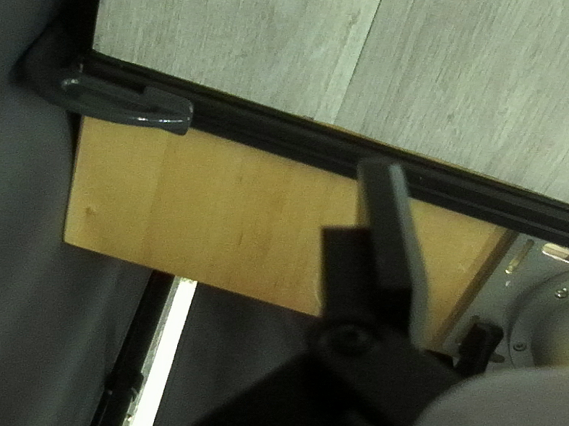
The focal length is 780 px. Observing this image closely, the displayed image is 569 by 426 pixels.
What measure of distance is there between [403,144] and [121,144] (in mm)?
186

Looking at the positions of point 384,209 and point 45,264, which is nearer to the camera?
point 384,209

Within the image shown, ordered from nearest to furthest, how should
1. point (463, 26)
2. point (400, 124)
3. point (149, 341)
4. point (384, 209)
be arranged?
1. point (384, 209)
2. point (463, 26)
3. point (400, 124)
4. point (149, 341)

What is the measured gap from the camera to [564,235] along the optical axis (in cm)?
50.9

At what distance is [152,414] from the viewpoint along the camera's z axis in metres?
0.712

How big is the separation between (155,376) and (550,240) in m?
0.399

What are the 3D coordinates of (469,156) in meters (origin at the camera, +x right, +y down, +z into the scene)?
(0.118, -0.036, 0.493)

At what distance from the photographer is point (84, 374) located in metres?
0.651

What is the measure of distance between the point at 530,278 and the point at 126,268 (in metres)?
0.376

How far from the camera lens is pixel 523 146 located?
0.485m

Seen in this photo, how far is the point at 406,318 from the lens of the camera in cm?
11.3

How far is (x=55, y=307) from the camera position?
1.867 feet

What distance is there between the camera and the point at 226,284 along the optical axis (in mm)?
581

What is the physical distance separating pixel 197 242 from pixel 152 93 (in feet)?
0.436

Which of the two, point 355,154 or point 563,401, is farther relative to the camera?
point 355,154

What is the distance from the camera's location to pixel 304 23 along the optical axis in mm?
455

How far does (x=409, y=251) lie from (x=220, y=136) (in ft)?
1.245

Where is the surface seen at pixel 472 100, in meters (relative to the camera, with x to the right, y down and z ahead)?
(0.114, -0.068, 0.470)

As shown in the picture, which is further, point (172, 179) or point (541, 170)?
point (172, 179)

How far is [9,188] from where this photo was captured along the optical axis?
0.462 m

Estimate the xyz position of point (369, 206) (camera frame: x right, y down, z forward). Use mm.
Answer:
(14, -1, 127)

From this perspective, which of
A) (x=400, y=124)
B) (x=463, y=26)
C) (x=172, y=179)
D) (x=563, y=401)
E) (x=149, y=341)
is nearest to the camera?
(x=563, y=401)

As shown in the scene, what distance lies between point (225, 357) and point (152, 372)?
0.092 meters
